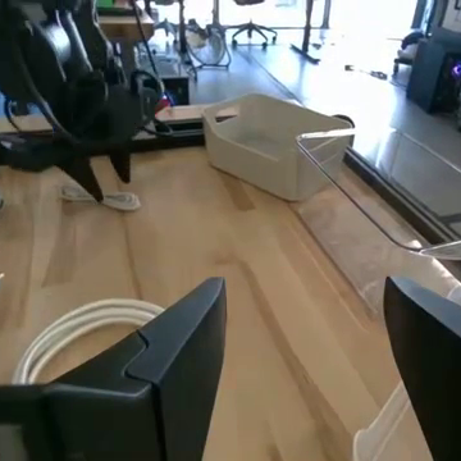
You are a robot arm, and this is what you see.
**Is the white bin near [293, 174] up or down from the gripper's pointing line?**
Down.

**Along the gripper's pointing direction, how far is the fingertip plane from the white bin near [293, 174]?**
Approximately 16.8 in.

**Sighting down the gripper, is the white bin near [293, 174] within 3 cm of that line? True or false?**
false

